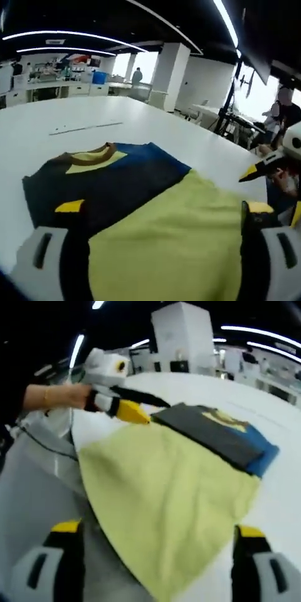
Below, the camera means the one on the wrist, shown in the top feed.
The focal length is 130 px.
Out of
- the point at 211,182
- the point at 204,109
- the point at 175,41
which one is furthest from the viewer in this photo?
the point at 175,41

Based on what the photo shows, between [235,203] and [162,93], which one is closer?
[235,203]

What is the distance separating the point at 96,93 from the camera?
212.2 centimetres

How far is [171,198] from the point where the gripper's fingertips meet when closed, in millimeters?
110

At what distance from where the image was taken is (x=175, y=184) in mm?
261

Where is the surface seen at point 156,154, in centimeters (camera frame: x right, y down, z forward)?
(1.5, 1.0, 33.9)

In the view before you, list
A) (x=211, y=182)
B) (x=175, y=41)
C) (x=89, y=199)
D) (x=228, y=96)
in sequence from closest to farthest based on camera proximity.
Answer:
(x=89, y=199)
(x=211, y=182)
(x=228, y=96)
(x=175, y=41)

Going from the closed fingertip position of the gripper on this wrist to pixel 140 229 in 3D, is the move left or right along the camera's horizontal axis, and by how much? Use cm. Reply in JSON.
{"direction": "left", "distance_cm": 2.6}

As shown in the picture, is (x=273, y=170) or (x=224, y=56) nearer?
(x=273, y=170)

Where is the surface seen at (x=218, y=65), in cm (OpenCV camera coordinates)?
(237.6, -306.0, 359.9)

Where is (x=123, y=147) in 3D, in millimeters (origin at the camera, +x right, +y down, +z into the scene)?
(-71, -7, 340)

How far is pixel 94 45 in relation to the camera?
14.385 feet

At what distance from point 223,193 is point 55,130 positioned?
515 millimetres

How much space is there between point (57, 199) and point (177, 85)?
4.742 m

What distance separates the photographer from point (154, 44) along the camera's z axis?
394.2cm

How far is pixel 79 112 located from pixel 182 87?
4930mm

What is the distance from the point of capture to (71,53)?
4067 mm

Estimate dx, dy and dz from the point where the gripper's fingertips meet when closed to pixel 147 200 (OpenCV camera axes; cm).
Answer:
(-1.6, 3.5, 8.7)

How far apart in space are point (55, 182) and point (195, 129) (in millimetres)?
653

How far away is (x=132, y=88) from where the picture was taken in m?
2.674

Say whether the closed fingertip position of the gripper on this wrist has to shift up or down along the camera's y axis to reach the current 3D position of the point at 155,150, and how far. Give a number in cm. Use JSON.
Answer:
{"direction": "up", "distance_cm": 4.8}

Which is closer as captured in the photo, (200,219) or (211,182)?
(200,219)

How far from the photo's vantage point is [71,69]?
4.044m

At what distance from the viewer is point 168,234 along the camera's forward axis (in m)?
0.160

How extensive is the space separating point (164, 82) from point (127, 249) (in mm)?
4532

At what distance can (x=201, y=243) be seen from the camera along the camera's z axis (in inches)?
5.87

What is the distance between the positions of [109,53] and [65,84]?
5367 millimetres
